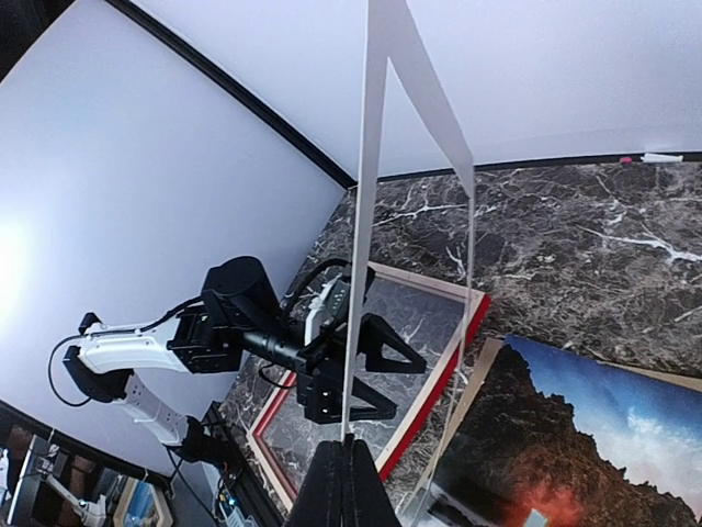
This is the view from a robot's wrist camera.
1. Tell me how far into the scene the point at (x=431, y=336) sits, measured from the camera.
Approximately 21.0 inches.
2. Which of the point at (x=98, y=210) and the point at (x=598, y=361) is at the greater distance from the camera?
The point at (x=98, y=210).
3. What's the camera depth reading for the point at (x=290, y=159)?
Approximately 39.2 inches.
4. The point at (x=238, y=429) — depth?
Approximately 30.4 inches.
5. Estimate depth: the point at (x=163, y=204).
Approximately 32.9 inches.
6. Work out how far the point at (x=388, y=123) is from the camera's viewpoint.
Approximately 28.7 inches.
